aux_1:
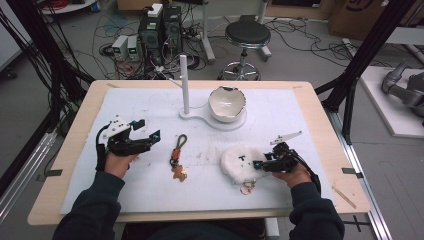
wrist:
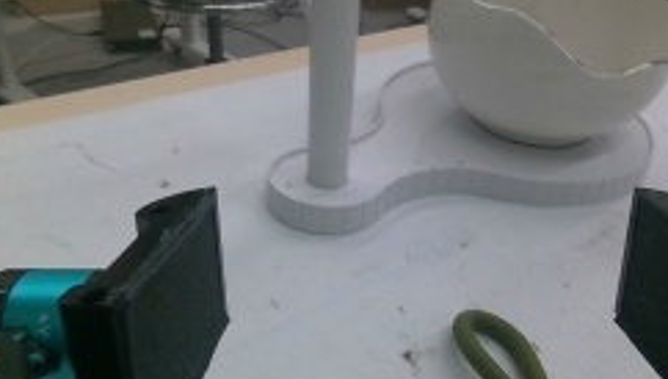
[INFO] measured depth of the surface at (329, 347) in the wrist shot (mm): 222
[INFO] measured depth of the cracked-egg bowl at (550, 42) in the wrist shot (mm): 277
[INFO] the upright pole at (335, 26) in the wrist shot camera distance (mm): 249
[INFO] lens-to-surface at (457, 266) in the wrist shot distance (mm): 265
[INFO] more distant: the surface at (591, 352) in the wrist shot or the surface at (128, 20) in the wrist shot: surface at (128, 20) in the wrist shot
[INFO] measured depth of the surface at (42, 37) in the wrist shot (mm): 2166
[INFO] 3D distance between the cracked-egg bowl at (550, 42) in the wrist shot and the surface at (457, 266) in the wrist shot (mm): 113
